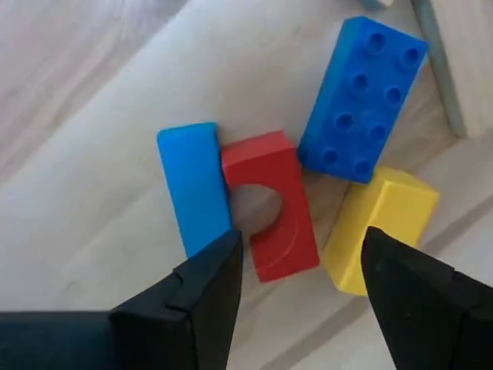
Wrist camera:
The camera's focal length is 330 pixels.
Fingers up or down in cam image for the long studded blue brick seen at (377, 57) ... Up.
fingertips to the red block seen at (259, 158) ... 1 cm left / 2 cm up / 3 cm forward.
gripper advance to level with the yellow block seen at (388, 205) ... 4 cm.
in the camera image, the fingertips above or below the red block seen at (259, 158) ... Below.
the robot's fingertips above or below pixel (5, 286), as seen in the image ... Above.
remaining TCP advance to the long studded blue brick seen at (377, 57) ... 4 cm.
